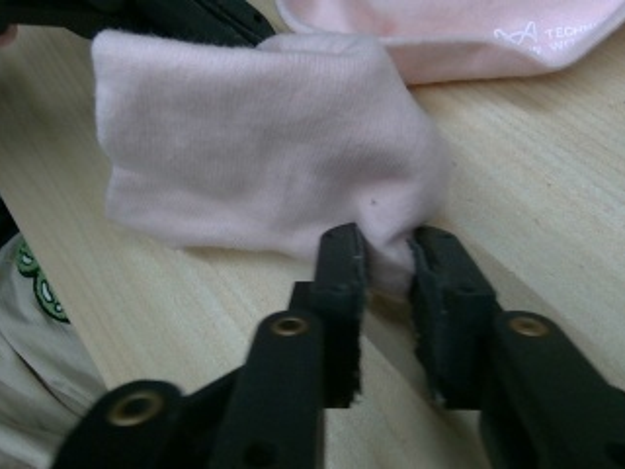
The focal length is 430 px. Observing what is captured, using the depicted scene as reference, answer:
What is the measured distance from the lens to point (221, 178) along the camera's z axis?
0.109 m

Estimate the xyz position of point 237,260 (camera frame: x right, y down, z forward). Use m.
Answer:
(-0.023, 0.008, 0.133)

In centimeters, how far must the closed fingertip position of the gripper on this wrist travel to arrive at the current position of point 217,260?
5.3

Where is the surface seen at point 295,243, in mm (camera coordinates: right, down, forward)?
(-4, 2, 101)

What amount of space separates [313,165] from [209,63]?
0.099 ft

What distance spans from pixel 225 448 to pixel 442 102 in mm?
111

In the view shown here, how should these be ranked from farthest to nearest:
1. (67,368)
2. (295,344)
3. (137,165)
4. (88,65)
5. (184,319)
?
(67,368) > (88,65) > (184,319) > (137,165) > (295,344)

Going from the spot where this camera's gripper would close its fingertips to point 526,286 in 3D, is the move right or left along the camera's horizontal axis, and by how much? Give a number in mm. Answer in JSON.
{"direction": "right", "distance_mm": 36}

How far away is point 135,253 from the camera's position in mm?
145

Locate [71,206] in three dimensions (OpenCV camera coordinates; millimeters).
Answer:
(-86, -10, 160)

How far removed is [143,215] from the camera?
0.122 meters

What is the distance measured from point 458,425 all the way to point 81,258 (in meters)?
0.132

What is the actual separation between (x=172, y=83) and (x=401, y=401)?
9.2 cm

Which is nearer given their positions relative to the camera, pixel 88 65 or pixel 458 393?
pixel 458 393

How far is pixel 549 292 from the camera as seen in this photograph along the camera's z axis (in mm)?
102

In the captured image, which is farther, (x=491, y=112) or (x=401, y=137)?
(x=491, y=112)

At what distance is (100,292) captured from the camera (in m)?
0.146

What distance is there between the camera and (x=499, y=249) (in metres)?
0.109

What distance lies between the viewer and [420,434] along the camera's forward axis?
103 millimetres

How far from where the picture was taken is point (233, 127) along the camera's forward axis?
0.098 meters

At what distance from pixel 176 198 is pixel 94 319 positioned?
0.057m

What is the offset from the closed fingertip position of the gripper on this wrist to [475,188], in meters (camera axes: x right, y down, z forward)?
(0.027, -0.021, 0.004)

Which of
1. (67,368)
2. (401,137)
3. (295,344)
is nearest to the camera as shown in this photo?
(295,344)

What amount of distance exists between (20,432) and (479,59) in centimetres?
23.2

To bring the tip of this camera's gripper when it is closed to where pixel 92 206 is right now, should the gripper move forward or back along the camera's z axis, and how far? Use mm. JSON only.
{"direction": "forward", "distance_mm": 46}

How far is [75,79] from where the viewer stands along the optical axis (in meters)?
0.177

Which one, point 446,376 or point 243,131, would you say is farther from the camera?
point 243,131
